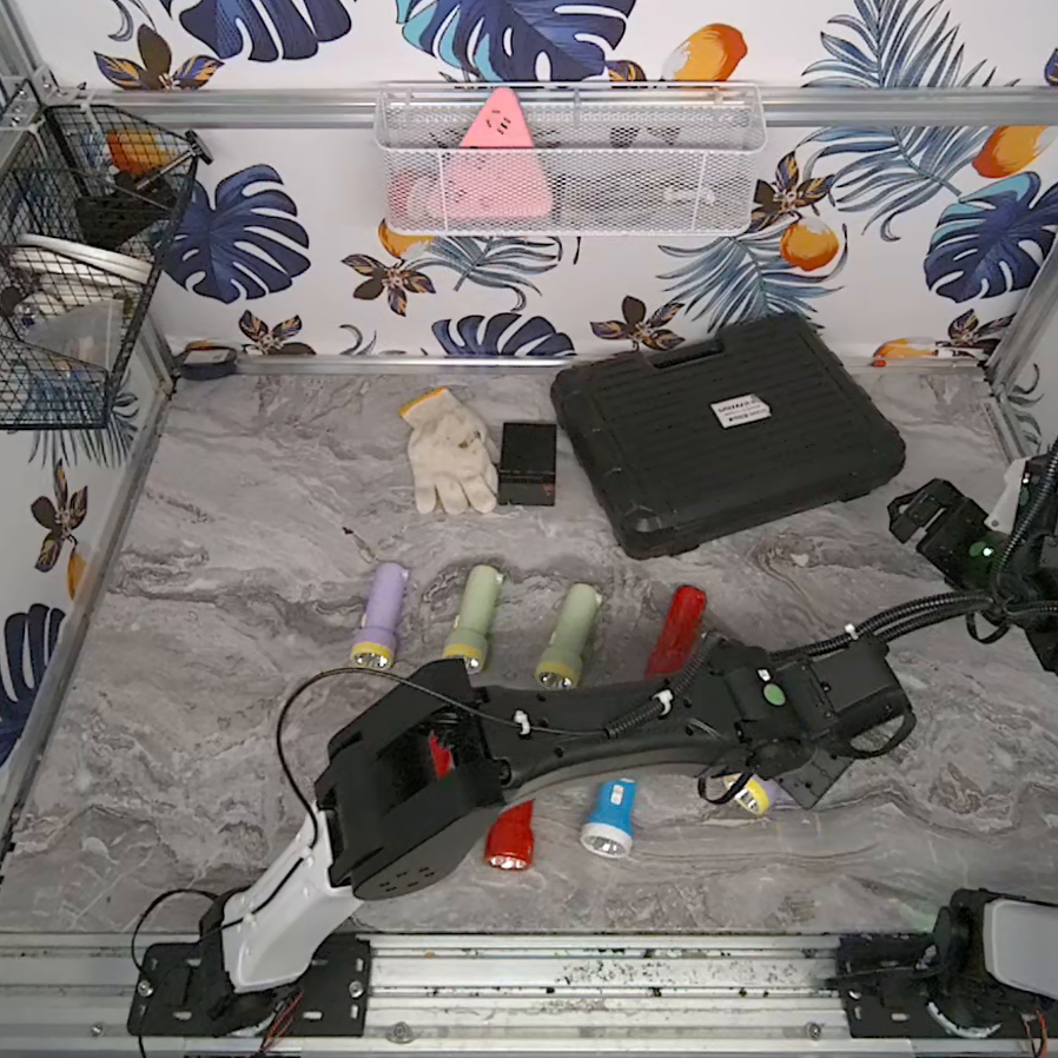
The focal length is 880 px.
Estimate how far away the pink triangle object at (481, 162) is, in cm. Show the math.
Edge pixels: (481, 104), (481, 219)
True size ~ 11.7 cm
Size in pixels = 219 - 104 = 115 px
Depth = focal length * true size / size in pixels = 880 * 11.7 / 115 = 89.5 cm
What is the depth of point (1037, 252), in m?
1.143
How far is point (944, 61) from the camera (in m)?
0.937
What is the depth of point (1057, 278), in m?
1.110
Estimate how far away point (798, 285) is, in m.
1.182
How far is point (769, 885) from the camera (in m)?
0.819
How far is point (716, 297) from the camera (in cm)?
120.5
